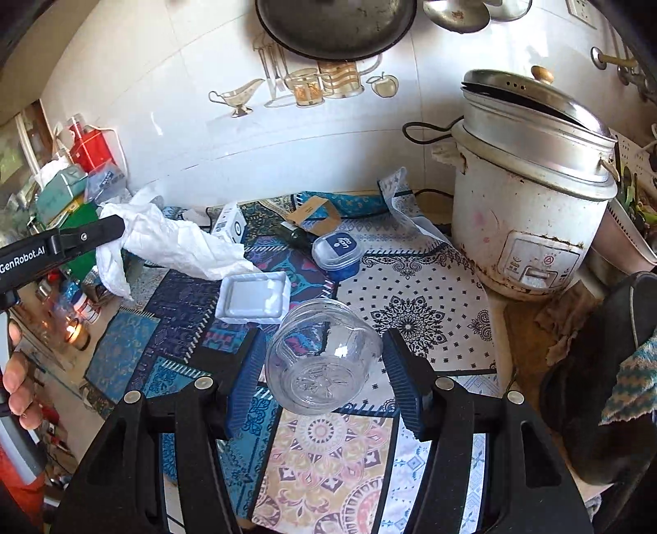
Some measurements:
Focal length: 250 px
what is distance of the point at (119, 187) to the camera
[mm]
518 millimeters
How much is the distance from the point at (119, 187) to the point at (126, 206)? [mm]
585 millimeters
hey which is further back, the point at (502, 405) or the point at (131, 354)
the point at (131, 354)
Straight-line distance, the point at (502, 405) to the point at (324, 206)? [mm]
458 millimeters
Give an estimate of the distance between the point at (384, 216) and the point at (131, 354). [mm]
568 millimeters
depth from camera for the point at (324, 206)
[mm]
479 millimeters
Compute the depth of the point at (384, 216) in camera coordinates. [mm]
474 millimeters
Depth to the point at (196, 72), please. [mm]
346 millimeters
